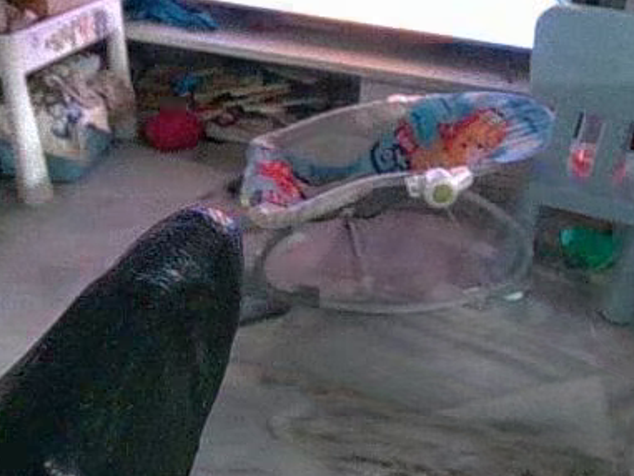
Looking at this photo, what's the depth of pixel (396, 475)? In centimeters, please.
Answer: around 102.2 cm
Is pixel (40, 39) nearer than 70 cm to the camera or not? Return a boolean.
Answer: false
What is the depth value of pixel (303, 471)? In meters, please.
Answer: around 1.028 m
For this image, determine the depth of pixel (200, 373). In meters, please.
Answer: around 0.084 m
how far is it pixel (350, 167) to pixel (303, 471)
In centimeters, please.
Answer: around 69.1 cm
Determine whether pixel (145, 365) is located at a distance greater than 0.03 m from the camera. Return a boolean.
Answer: true
